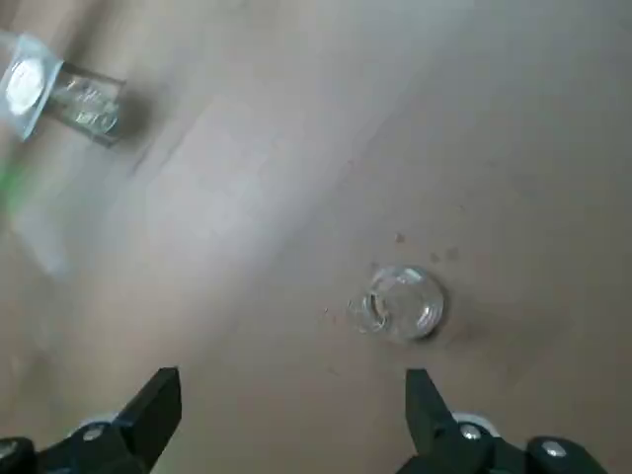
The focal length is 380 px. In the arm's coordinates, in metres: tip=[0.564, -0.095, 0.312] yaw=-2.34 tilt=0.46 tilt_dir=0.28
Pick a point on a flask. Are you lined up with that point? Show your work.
Flask: pixel (400, 301)
Going straight down, the gripper lands at: (416, 311)
Gap right in the picture ≈ -0.018 m
Gap up in the picture ≈ 0.012 m
Picture right, in the arm's axes = (cos(yaw), sin(yaw)) = (cos(-2.34), sin(-2.34)) = (-0.696, -0.718)
Picture up, in the arm's axes = (-sin(yaw), cos(yaw)) = (0.718, -0.696)
Move = gap right × picture right + gap up × picture up = -0.018 × (-0.696, -0.718) + 0.012 × (0.718, -0.696) = (0.021, 0.005) m
Target = tip + move = (0.564, -0.095) + (0.021, 0.005) = (0.585, -0.090) m
Distance to move = √(0.021² + 0.005²) = 0.022 m
Lined up (within 0.02 m)? 0.022 ≥ 0.02, so no
